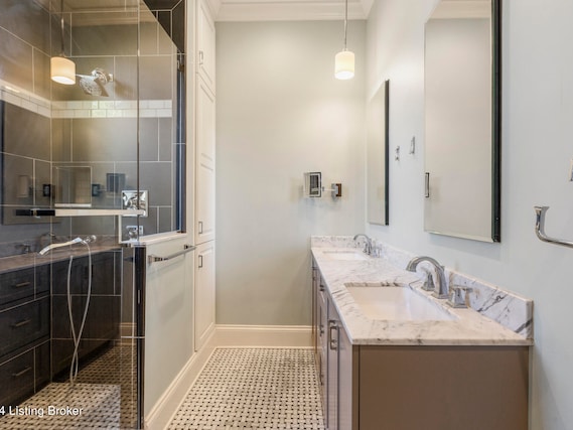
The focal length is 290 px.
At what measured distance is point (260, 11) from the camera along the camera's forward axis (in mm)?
2687

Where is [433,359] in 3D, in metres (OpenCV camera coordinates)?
(0.41, 0.40, 0.81)

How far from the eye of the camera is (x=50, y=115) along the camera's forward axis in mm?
1702

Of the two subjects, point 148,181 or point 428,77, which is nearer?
point 428,77

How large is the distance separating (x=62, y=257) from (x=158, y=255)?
50cm

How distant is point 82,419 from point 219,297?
1.38 m

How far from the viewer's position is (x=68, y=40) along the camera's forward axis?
5.54 ft

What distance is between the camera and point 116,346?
1.55 metres

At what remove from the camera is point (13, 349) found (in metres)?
1.46

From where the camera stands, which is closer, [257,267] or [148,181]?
[148,181]

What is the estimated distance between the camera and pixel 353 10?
267 cm

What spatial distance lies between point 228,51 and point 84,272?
7.35 feet

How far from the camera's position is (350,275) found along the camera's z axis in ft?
5.16

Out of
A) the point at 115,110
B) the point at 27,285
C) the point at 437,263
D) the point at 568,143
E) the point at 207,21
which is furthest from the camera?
the point at 207,21

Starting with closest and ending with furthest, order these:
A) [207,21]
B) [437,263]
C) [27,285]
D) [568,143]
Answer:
[568,143] → [437,263] → [27,285] → [207,21]

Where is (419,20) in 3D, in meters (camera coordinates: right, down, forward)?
(0.72, -1.06, 1.57)

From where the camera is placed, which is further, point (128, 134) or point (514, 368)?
point (128, 134)

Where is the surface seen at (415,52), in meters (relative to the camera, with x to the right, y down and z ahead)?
(0.73, -0.92, 1.63)

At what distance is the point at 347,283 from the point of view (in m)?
1.40

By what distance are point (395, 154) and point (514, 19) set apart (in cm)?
109

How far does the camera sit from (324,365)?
1595 mm

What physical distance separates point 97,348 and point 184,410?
2.25 ft

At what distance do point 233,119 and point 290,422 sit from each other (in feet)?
7.95
